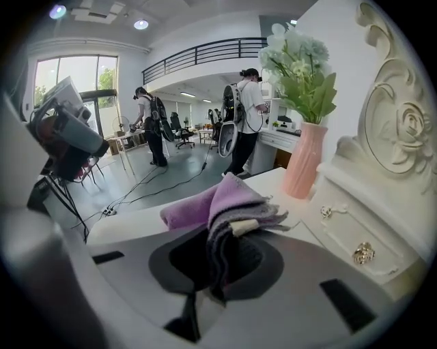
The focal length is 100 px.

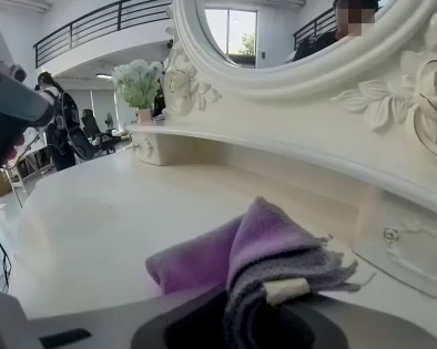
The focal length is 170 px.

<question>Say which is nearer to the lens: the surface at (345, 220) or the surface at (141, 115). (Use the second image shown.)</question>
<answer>The surface at (345, 220)</answer>
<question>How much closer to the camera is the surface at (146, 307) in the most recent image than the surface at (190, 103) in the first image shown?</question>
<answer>14 feet</answer>
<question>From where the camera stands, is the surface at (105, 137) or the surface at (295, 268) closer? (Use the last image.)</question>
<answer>The surface at (295, 268)</answer>
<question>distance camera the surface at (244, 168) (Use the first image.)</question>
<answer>Roughly 6 feet</answer>
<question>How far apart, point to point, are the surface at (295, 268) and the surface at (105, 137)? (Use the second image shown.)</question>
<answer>Roughly 13 feet</answer>
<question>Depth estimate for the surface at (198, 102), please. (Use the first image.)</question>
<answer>Roughly 14 feet</answer>
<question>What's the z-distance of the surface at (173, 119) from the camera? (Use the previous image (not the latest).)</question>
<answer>Roughly 9 feet</answer>
